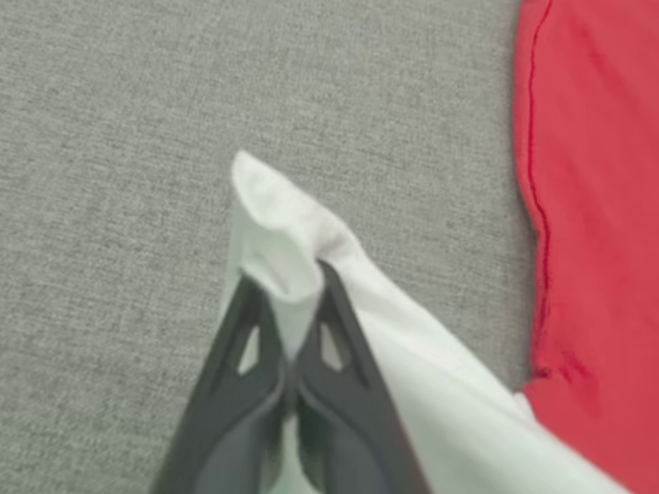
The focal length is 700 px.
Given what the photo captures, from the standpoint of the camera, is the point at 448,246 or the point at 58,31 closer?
the point at 448,246

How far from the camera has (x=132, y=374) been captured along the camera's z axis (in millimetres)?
142

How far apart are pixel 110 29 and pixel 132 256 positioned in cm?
9.2

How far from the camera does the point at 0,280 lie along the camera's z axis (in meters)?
0.148

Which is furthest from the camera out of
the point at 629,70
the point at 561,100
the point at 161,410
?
the point at 629,70

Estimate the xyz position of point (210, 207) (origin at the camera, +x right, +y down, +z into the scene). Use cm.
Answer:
(-3.0, -1.0, 17.5)

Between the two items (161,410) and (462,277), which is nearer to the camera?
(161,410)

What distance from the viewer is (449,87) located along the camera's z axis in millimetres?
234

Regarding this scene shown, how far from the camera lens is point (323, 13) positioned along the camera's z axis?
247 mm

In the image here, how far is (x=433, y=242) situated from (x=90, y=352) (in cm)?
9.2

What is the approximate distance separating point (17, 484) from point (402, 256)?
0.103 meters

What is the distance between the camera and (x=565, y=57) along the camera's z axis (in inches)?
10.51

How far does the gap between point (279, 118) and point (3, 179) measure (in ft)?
0.259

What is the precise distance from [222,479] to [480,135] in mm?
174

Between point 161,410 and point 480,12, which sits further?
point 480,12

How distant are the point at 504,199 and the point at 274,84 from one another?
0.251ft

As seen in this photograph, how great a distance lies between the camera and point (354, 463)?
0.233ft

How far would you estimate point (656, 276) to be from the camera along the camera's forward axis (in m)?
0.197

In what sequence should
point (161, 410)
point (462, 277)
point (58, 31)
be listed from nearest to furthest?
point (161, 410) < point (462, 277) < point (58, 31)

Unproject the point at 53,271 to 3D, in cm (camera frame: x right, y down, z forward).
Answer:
(-6.3, 0.5, 15.2)

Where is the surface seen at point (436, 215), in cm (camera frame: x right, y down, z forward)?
(2.9, -0.9, 19.2)

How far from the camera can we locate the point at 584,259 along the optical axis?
7.63 inches

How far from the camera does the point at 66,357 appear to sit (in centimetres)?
14.1
